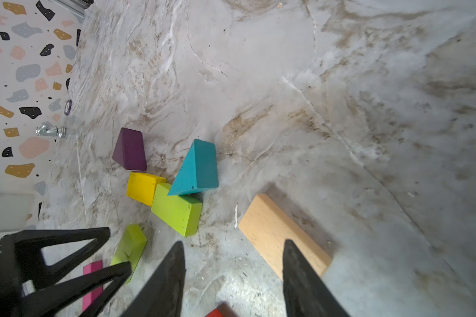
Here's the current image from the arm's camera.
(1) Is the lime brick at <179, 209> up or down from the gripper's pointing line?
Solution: down
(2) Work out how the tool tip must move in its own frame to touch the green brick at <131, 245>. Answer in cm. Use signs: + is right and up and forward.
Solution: -11.8, -11.8, 9.0
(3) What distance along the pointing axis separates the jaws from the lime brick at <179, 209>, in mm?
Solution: 81
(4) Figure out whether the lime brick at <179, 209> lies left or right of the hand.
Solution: left
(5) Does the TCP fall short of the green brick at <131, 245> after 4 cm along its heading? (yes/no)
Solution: yes
